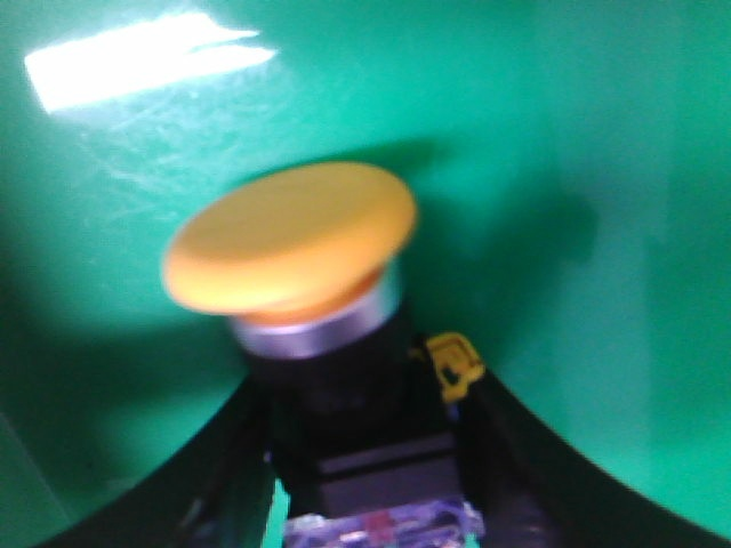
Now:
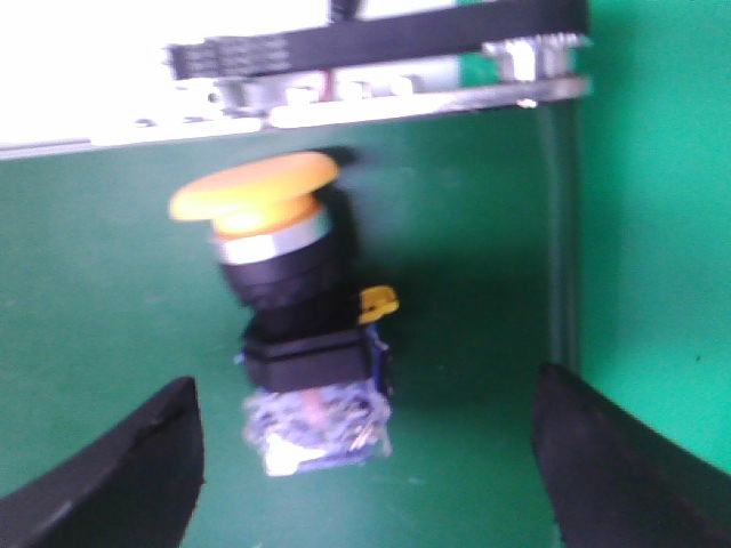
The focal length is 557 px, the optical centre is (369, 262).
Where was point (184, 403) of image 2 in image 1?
on the gripper
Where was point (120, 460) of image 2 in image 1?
on the gripper
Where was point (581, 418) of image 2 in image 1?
on the gripper
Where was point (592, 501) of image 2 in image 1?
on the gripper
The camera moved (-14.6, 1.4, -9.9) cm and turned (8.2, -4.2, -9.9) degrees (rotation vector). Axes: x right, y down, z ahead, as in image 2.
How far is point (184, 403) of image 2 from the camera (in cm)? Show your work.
Match in image 1: it moves with the camera, so can't triangulate
Depth ≈ 10.3 cm
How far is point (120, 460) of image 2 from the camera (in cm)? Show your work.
Match in image 1: it moves with the camera, so can't triangulate
Depth ≈ 8.2 cm
